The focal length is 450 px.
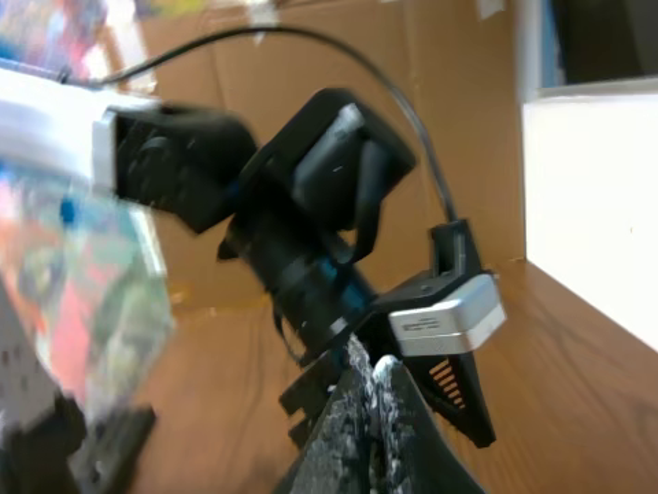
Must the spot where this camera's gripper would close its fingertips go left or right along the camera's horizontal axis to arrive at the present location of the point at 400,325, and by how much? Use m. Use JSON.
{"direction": "right", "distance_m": 0.028}

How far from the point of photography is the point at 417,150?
0.928 m

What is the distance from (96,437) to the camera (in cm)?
61.9

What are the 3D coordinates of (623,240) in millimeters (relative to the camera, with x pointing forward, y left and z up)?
(643, -452, 10)

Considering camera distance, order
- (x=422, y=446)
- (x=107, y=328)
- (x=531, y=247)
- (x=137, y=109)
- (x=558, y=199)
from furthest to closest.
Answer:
1. (x=107, y=328)
2. (x=531, y=247)
3. (x=558, y=199)
4. (x=137, y=109)
5. (x=422, y=446)

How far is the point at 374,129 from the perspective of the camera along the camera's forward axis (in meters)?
0.245

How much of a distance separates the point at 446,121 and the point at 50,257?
883 millimetres

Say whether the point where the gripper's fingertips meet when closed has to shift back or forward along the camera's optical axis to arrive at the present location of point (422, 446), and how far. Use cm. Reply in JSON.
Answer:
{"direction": "back", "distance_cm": 3.5}

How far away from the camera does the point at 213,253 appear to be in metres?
0.987

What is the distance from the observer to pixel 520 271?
0.943 m

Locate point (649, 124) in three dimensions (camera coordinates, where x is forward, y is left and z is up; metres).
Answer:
(0.553, -0.426, 0.164)

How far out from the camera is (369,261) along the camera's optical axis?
0.995 metres

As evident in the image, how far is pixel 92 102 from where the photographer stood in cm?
27.2

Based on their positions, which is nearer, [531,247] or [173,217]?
[173,217]

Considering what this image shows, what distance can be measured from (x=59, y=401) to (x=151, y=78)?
63.5 cm

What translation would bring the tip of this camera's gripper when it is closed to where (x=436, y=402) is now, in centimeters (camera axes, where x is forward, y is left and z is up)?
(19.1, -6.3, -6.7)

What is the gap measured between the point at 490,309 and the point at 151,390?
2.257 ft

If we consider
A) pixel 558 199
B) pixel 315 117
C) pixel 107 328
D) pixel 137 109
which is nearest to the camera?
pixel 315 117

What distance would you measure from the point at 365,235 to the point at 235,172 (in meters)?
0.086

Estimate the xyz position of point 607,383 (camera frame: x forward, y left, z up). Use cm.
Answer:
(56.1, -37.2, -18.2)

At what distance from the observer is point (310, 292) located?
0.257 meters

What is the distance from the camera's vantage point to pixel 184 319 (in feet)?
3.313

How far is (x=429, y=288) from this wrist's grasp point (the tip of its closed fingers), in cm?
12.4

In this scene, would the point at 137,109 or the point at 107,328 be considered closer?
the point at 137,109

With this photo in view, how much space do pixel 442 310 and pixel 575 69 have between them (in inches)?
32.63

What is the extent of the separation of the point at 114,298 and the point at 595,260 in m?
0.976

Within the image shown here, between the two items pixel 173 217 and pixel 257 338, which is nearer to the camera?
pixel 173 217
